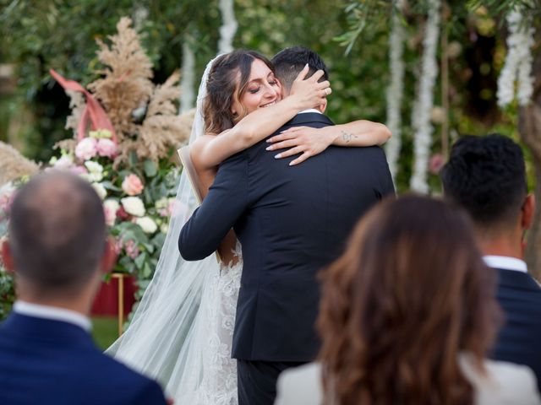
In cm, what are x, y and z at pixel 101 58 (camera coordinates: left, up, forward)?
(98, 84, 502)

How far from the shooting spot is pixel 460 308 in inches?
61.3

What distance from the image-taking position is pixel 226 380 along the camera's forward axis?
11.6 ft

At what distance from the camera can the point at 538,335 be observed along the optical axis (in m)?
2.00

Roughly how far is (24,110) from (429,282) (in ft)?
28.9

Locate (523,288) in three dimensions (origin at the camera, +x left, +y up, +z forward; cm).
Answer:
(-61, -21, 210)

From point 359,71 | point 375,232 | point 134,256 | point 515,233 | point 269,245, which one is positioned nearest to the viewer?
point 375,232

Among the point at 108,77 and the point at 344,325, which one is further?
the point at 108,77

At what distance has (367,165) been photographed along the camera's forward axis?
3.06 m

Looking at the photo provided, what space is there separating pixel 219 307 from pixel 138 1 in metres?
3.97

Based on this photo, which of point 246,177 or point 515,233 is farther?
point 246,177

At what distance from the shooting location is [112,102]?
16.6 ft

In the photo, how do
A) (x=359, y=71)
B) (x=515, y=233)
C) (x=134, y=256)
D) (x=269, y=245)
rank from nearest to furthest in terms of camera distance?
1. (x=515, y=233)
2. (x=269, y=245)
3. (x=134, y=256)
4. (x=359, y=71)

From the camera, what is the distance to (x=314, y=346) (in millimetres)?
2947

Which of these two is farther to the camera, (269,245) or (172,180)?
(172,180)

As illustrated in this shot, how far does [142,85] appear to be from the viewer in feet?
16.5

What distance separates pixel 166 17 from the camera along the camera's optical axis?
7027 mm

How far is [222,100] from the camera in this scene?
11.1 ft

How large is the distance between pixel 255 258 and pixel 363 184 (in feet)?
1.49

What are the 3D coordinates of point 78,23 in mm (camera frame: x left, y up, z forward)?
(1648, 1540, 7406)

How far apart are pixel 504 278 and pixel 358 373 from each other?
0.69 meters

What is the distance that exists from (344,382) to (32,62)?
286 inches

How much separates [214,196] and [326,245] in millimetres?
420
